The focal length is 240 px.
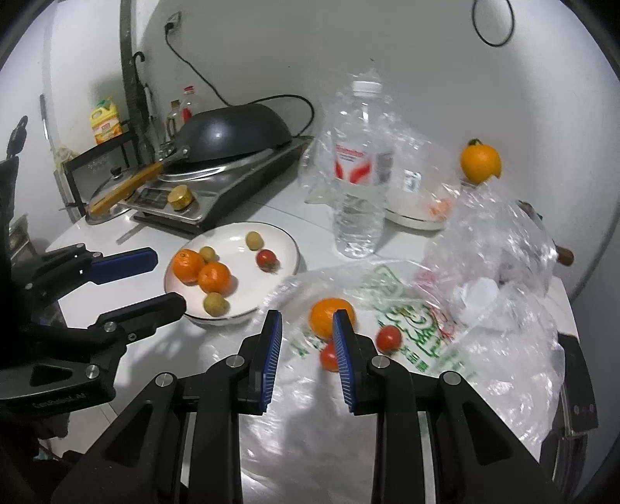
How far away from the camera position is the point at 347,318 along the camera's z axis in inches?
4.35

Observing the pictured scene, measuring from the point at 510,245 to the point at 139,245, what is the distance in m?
0.567

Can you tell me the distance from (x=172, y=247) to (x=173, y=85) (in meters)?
0.781

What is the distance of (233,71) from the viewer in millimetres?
564

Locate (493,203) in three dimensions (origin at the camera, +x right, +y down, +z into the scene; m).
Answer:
(0.194, -0.051, 0.187)

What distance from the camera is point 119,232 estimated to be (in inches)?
17.14

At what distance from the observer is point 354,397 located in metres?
0.066

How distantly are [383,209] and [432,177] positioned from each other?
124 mm

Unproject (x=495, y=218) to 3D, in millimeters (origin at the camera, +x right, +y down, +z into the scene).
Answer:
(192, -35, 184)

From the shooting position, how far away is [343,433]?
156 mm

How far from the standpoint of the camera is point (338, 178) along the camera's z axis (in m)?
0.275

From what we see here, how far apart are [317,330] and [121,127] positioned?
3.792 ft

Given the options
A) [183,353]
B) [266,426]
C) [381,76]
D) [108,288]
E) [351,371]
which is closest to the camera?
[351,371]

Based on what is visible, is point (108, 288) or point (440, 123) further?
point (440, 123)

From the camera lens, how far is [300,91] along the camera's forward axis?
540mm

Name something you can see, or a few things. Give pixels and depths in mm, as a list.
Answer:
- tomato [328,357]: 198 mm
- plate [287,240]: 317 mm
- loose mandarin [326,316]: 211 mm
- printed bag [411,322]: 239 mm

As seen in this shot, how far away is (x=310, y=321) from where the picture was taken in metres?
0.219

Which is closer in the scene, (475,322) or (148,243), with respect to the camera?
(475,322)
